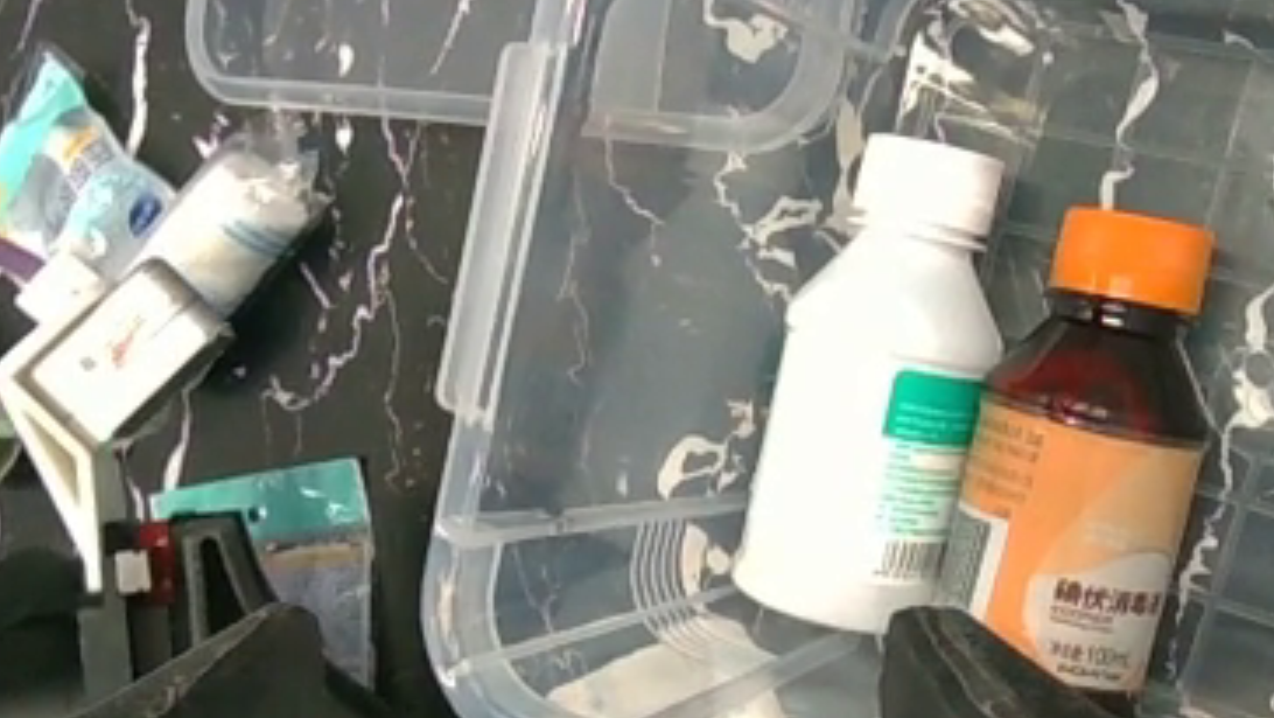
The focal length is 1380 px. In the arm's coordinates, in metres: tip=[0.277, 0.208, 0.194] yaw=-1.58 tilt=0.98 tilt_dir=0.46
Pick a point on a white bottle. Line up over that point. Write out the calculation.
White bottle: pixel (894, 348)
Spot straight below the gripper: (1003, 542)
Gap right in the image ≈ -0.022 m
Gap up in the image ≈ 0.037 m
Image right, in the arm's axes = (cos(yaw), sin(yaw)) = (cos(-1.58), sin(-1.58)) = (-0.009, -1.000)
Image up, in the arm's axes = (-sin(yaw), cos(yaw)) = (1.000, -0.009)
Move = gap right * image right + gap up * image up = -0.022 * (-0.009, -1.000) + 0.037 * (1.000, -0.009) = (0.037, 0.022) m
Target = tip + move = (0.277, 0.208) + (0.037, 0.022) = (0.314, 0.230) m
Length of the move = sqrt(0.037^2 + 0.022^2) = 0.043 m
Lined up before moving (within 0.02 m)? 0.043 >= 0.02, so no
